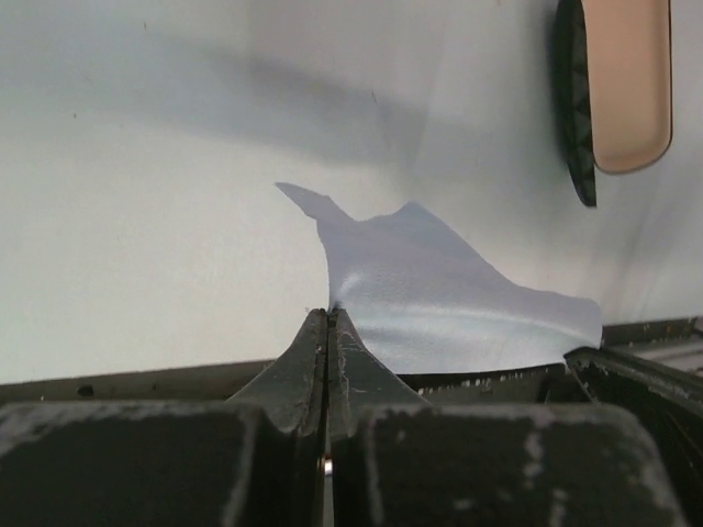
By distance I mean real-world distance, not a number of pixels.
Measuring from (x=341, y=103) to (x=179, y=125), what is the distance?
0.095 meters

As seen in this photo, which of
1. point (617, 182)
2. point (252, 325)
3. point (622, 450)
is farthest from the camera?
point (617, 182)

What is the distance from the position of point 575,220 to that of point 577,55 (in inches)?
6.64

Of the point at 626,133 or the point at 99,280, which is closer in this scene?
the point at 99,280

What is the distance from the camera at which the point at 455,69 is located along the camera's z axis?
0.315 meters

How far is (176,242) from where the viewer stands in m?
0.248

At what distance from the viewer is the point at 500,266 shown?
0.398m

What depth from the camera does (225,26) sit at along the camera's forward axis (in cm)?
23.1

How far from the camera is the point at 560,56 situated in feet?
1.092

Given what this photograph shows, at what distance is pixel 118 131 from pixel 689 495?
0.943 feet

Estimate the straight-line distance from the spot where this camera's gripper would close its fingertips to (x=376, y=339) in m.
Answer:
0.023

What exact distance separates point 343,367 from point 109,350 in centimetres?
19.7

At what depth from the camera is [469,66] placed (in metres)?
0.321

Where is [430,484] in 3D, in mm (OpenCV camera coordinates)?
(5, 14, 30)

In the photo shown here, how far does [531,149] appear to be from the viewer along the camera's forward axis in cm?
37.9

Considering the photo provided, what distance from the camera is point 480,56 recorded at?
32.4cm

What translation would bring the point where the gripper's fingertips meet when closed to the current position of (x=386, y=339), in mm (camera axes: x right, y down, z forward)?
(19, 8, 16)

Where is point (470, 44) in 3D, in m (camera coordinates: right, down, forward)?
(0.079, -0.146, 0.317)

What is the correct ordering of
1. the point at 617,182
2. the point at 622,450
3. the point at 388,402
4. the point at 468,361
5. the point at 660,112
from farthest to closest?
1. the point at 617,182
2. the point at 660,112
3. the point at 468,361
4. the point at 388,402
5. the point at 622,450

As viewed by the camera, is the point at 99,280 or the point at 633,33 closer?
the point at 99,280

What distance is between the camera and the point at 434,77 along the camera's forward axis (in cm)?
30.8

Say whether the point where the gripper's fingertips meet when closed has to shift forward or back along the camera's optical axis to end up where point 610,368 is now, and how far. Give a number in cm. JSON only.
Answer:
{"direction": "forward", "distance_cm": 5.3}

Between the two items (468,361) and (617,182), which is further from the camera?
(617,182)

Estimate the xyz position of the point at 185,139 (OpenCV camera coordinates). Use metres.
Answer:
(-0.085, -0.063, 0.236)

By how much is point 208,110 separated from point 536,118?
0.842ft

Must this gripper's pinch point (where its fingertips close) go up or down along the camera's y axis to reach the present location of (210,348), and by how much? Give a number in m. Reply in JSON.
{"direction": "down", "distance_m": 0.032}

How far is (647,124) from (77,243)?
1.391ft
